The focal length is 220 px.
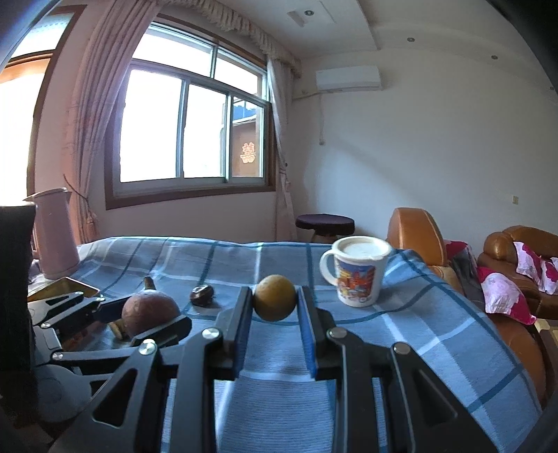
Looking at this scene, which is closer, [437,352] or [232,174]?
[437,352]

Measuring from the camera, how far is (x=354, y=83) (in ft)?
5.941

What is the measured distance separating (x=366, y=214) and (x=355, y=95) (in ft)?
4.772

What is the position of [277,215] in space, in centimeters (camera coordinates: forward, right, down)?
(260.6, 6.5, -27.9)

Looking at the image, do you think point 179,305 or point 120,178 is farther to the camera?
point 120,178

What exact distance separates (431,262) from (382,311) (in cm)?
87.2

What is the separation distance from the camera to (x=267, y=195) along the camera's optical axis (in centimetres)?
241.0

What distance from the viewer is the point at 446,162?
1.596 meters

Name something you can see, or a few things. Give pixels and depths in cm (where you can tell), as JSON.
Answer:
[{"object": "lidded cartoon mug", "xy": [359, 272], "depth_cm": 29.6}, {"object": "pink jug", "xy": [56, 233]}, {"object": "small yellow-brown round fruit", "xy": [274, 294], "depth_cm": 11.3}]

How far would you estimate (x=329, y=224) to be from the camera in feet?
6.555

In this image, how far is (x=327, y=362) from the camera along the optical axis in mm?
67

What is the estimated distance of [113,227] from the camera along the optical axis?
3.474ft

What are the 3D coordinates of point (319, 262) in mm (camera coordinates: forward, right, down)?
(421, 94, 47)

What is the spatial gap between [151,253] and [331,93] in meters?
2.670

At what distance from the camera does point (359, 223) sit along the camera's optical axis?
2.359 metres

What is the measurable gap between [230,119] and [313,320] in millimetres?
2108

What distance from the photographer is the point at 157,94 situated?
1.157 metres

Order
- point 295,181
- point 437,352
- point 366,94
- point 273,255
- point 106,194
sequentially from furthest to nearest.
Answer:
point 295,181 > point 366,94 > point 106,194 > point 273,255 > point 437,352
